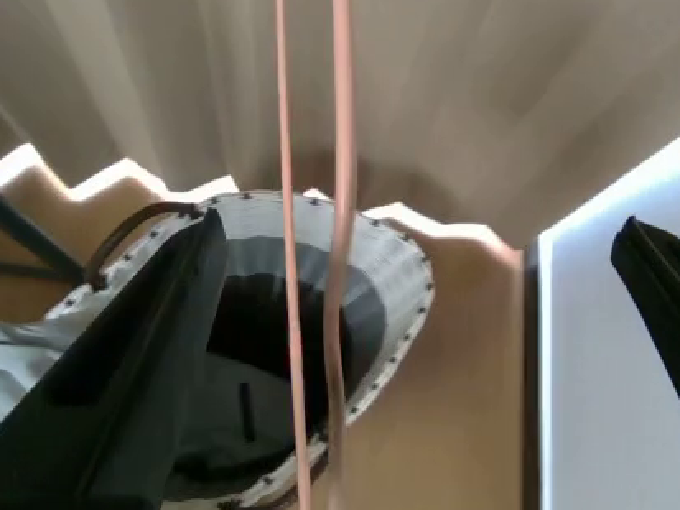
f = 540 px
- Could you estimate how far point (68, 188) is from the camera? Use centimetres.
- 102.6 centimetres
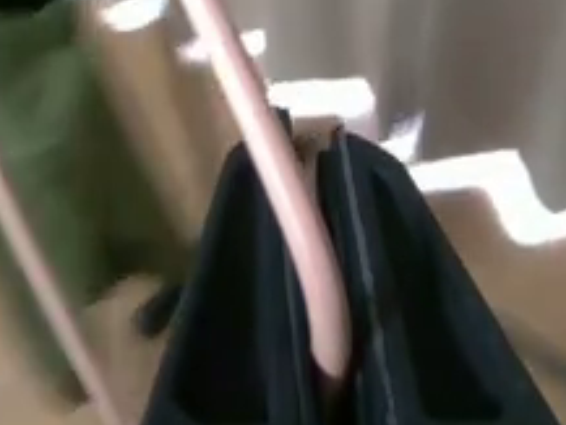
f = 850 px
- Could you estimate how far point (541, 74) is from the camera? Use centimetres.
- 98.2 centimetres
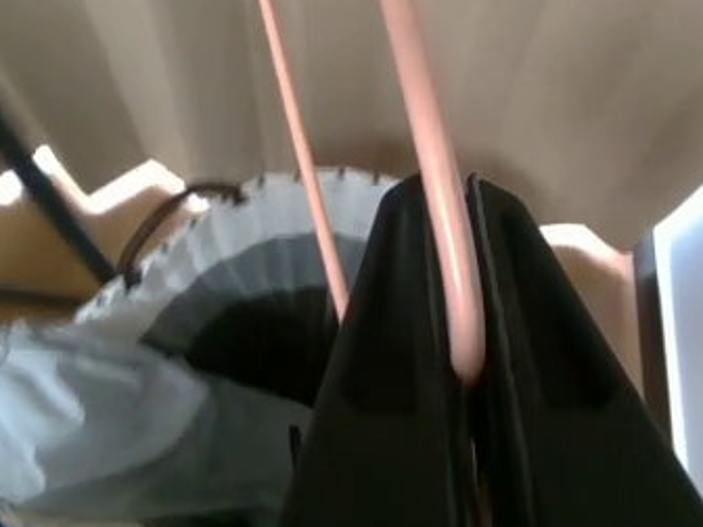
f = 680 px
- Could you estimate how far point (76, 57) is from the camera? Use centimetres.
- 85.0 centimetres
